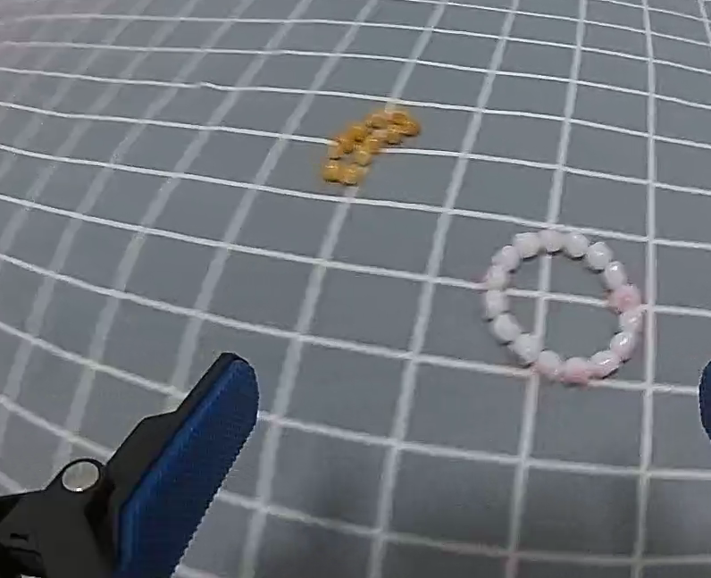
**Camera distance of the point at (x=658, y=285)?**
Maybe 220 millimetres.

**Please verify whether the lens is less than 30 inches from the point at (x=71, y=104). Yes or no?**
Yes

